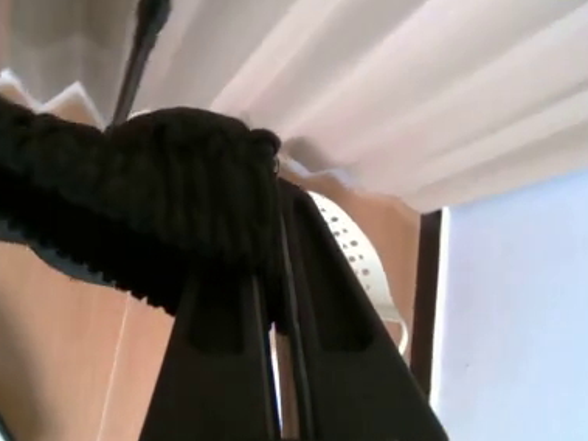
What distance separates point (425,187) from the camera?
Answer: About 1.50 meters.
What distance separates point (394,185) from the camera?
Answer: About 1.52 meters.
What distance separates point (67,107) from the camera?
Answer: About 1.23 meters.
What distance separates point (287,39) from the camera?
Answer: About 0.89 meters.
What distance separates point (546,404) from the camera?
Answer: About 1.16 meters.
What distance separates point (143,370) from the camera?
Answer: About 1.19 meters.
